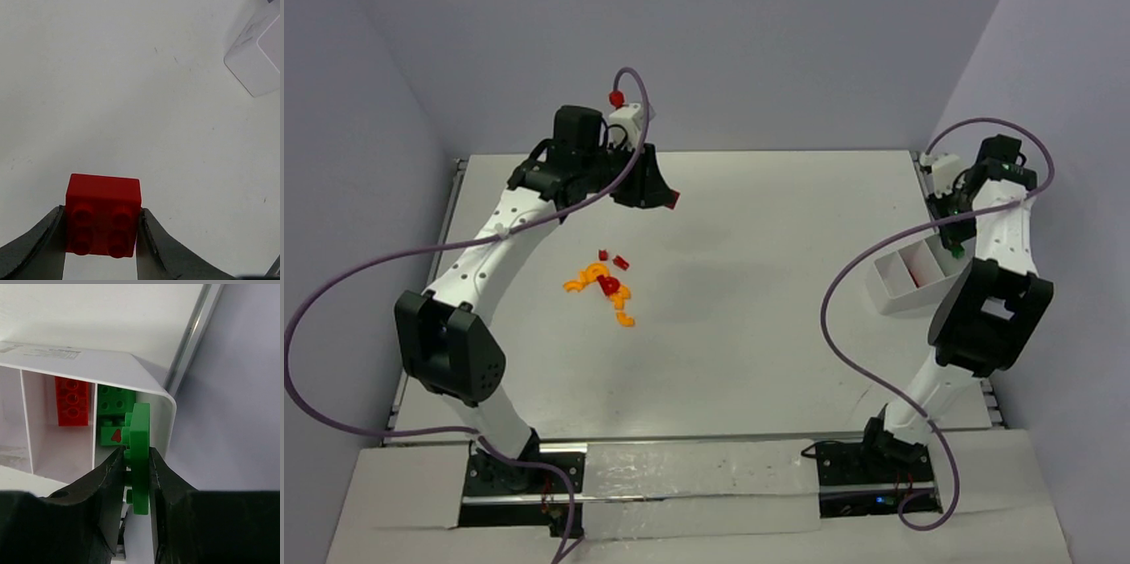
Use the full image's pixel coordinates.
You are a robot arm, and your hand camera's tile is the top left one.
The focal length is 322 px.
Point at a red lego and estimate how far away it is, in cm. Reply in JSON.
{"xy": [103, 200], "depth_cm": 13.4}
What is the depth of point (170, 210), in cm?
46.0
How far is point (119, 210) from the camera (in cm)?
13.3
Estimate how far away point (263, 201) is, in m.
0.540
